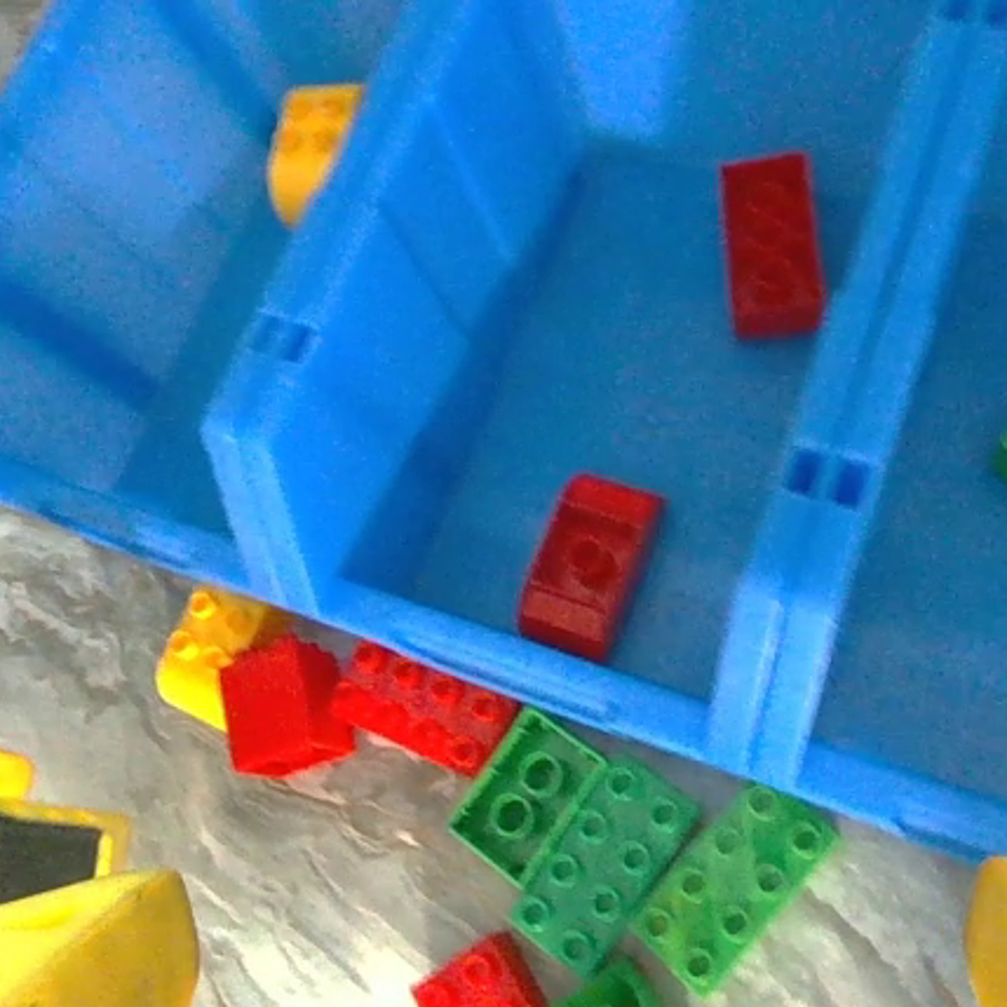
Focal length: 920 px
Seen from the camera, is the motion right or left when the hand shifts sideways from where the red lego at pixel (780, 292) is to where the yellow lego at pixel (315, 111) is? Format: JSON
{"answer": "left"}
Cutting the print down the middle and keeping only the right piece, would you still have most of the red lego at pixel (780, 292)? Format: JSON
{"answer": "yes"}
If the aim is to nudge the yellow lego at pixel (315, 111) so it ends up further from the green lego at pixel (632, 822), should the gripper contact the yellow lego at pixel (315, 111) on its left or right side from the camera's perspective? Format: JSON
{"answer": "right"}
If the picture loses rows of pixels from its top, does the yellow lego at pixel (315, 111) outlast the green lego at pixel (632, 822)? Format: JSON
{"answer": "no"}
